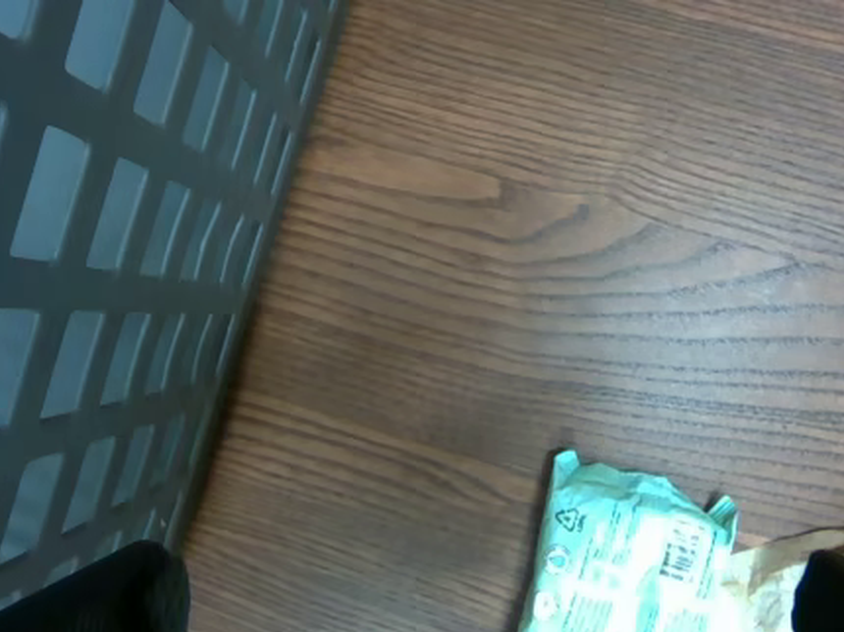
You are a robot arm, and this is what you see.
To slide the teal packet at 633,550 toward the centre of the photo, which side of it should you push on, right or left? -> Right
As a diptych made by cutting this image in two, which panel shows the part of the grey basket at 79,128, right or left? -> Left
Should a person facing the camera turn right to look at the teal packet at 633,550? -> No
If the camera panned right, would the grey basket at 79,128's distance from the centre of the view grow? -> Yes
